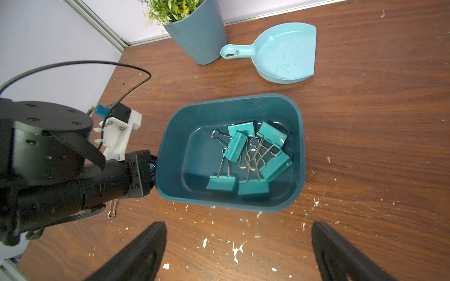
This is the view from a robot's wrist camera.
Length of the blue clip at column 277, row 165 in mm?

52

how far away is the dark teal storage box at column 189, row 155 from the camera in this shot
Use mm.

345

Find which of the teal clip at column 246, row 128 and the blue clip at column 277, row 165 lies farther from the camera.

teal clip

